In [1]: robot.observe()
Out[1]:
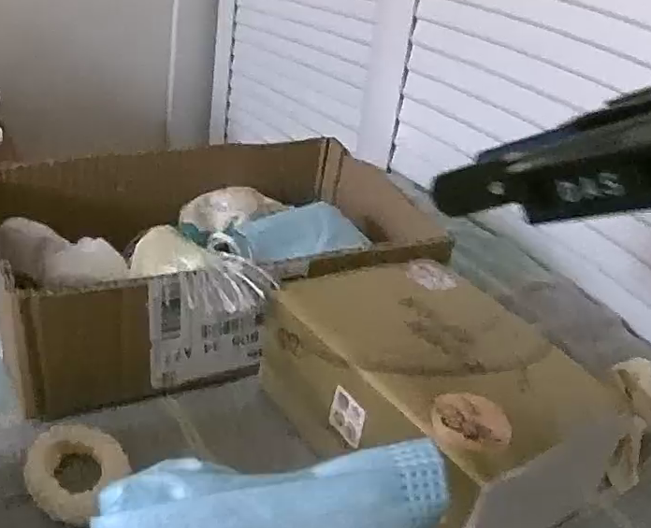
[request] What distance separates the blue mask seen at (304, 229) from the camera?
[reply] 349 millimetres
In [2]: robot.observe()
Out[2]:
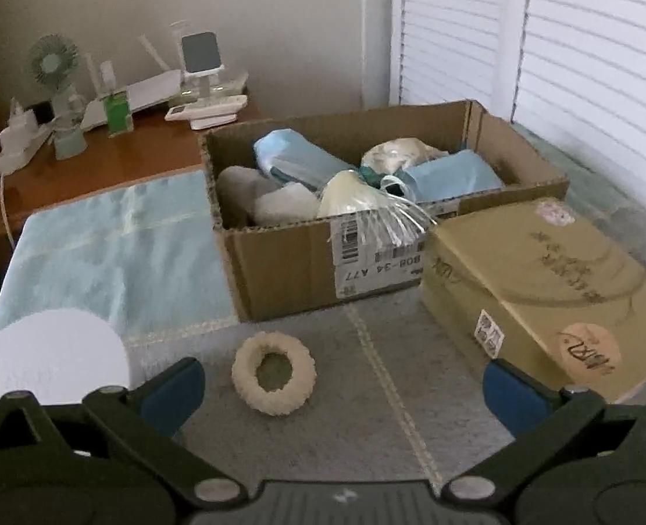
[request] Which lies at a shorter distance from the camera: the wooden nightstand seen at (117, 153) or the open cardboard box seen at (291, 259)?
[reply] the open cardboard box
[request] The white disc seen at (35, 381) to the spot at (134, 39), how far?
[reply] 823 millimetres
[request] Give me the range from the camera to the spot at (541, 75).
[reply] 442 millimetres
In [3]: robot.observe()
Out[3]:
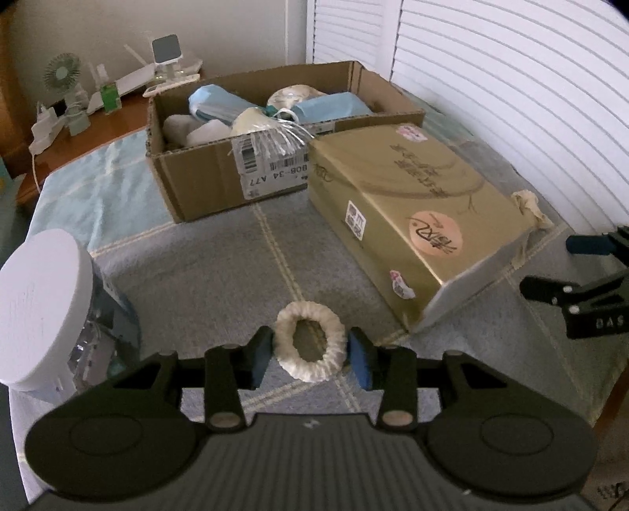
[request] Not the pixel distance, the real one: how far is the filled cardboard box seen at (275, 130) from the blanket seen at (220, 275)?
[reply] 104 millimetres
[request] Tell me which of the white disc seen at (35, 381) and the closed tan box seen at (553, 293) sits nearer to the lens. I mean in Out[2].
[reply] the white disc
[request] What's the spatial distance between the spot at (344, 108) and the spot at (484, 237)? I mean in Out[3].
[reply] 158 millimetres
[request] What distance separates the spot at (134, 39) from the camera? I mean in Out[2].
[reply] 736 millimetres
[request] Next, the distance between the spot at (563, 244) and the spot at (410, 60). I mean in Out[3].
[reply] 375 millimetres
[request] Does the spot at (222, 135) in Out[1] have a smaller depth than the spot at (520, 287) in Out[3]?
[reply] no
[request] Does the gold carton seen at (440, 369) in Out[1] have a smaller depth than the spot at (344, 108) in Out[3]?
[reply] no
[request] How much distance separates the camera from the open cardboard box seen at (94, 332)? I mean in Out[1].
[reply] 272 millimetres
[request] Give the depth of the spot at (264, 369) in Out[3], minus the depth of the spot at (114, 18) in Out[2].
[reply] -577 millimetres
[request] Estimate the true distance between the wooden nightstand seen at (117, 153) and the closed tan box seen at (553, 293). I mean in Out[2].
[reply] 627 millimetres
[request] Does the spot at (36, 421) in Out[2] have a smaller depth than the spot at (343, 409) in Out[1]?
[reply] yes
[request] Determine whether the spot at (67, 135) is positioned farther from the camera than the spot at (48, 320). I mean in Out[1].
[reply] yes
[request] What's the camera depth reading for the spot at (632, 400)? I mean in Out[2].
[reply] 134 millimetres
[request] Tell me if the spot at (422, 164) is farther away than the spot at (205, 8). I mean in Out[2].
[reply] no
